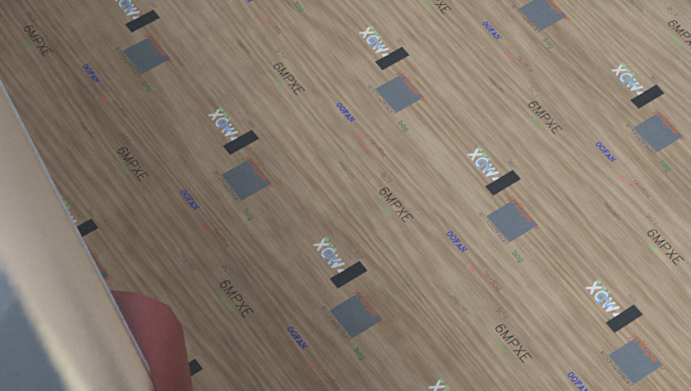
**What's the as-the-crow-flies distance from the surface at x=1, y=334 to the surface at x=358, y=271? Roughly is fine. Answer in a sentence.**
The estimated distance from the surface at x=358, y=271 to the surface at x=1, y=334 is 1.1 metres.

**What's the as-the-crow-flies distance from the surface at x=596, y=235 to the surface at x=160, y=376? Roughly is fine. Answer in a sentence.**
The estimated distance from the surface at x=160, y=376 to the surface at x=596, y=235 is 1.0 metres.

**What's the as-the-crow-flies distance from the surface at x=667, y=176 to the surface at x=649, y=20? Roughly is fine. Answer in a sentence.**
The estimated distance from the surface at x=649, y=20 to the surface at x=667, y=176 is 0.2 metres.

